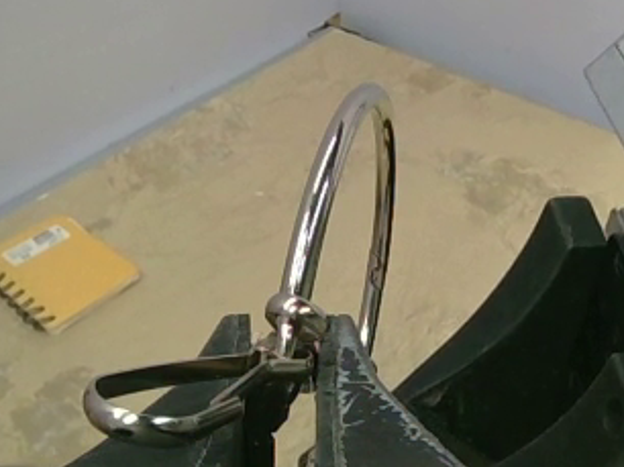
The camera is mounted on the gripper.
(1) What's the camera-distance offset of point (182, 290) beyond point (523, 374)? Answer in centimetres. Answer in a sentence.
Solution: The additional distance from the camera to point (182, 290), beyond point (523, 374), is 38 centimetres.
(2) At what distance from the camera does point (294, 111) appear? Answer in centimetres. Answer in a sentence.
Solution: Judging by eye, point (294, 111) is 79 centimetres from the camera.
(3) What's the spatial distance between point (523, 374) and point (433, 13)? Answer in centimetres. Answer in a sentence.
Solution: The vector from point (523, 374) to point (433, 13) has a length of 72 centimetres.
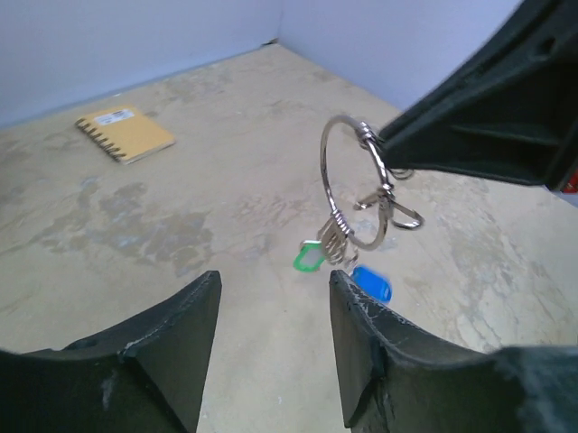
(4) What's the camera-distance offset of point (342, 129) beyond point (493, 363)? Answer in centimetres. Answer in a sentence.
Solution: The additional distance from the camera to point (342, 129), beyond point (493, 363), is 57 centimetres.
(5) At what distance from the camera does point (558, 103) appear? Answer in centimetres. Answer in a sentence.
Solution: Judging by eye, point (558, 103) is 15 centimetres from the camera.
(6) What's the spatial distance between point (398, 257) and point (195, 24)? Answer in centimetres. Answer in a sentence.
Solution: The vector from point (398, 257) to point (195, 24) has a length of 54 centimetres.
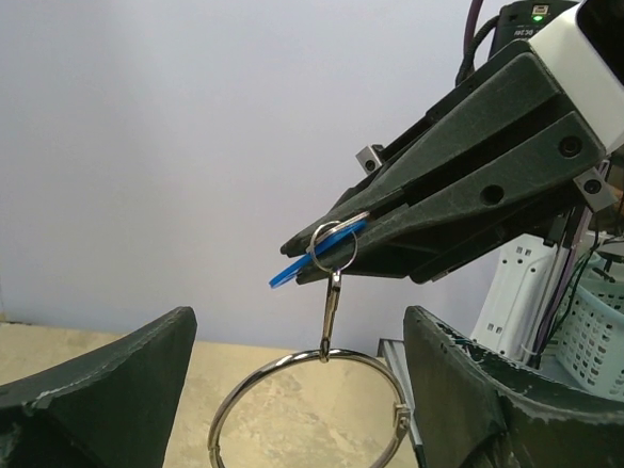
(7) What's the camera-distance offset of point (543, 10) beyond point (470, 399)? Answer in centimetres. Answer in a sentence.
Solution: The additional distance from the camera to point (543, 10), beyond point (470, 399), is 15 centimetres.
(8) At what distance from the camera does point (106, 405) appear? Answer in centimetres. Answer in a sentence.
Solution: Judging by eye, point (106, 405) is 8 centimetres from the camera.
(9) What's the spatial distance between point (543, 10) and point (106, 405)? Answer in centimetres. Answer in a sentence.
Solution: The vector from point (543, 10) to point (106, 405) has a length of 28 centimetres.
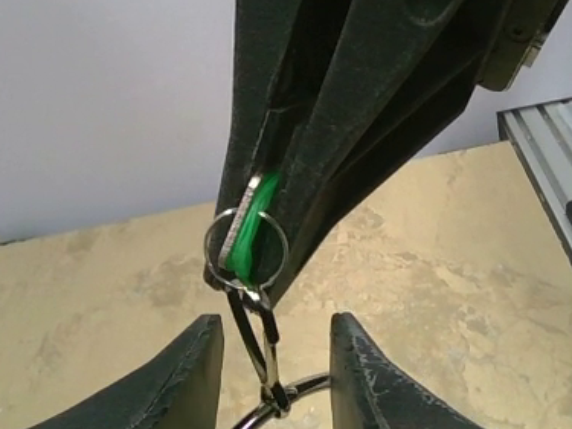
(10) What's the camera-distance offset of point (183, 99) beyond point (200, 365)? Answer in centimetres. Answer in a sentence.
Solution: The additional distance from the camera to point (183, 99), beyond point (200, 365), is 63 centimetres.
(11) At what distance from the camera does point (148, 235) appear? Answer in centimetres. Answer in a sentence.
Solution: Judging by eye, point (148, 235) is 75 centimetres from the camera.
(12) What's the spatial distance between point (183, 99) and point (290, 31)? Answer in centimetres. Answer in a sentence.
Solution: The vector from point (183, 99) to point (290, 31) has a length of 65 centimetres.
